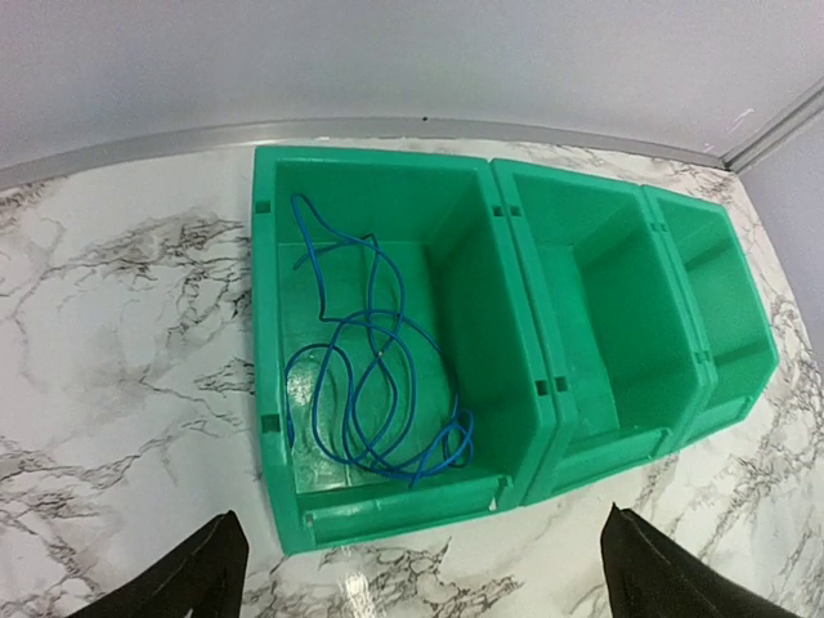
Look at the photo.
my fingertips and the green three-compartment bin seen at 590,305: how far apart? 0.255 m.
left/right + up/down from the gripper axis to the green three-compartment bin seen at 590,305 Right: 0.124 m / down: 0.032 m.
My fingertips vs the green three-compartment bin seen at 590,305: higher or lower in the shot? Lower.
